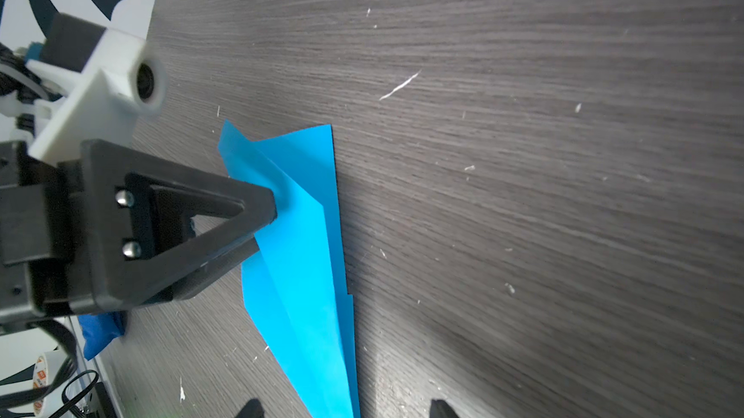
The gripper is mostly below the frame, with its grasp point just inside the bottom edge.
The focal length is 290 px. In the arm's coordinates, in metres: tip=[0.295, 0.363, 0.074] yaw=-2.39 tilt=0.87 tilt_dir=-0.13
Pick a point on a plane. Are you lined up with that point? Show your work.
Plane: at (304, 279)
Going straight down, the gripper lands at: (414, 376)
Error right in the picture ≈ -0.052 m
Error up in the picture ≈ 0.045 m
Picture right, in the arm's axes = (cos(yaw), sin(yaw)) = (cos(-2.39), sin(-2.39)) = (-0.731, -0.683)
Picture up, in the arm's axes = (-sin(yaw), cos(yaw)) = (0.683, -0.731)
Move = error right × picture right + error up × picture up = -0.052 × (-0.731, -0.683) + 0.045 × (0.683, -0.731) = (0.069, 0.003) m
Goal = tip + move = (0.295, 0.363) + (0.069, 0.003) = (0.364, 0.366) m
Length of the move = √(0.069² + 0.003²) = 0.069 m
Lined up (within 0.02 m)? 0.069 ≥ 0.02, so no
